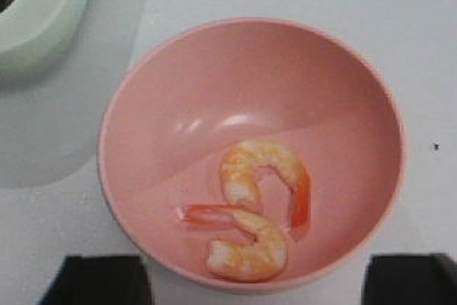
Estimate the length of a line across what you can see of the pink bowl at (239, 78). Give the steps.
True size ≈ 13.2 cm
Edges: (99, 155), (404, 155)
Apparent size = 404 - 99 = 305 px
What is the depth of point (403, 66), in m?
0.40
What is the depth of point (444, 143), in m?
0.37
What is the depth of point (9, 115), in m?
0.39
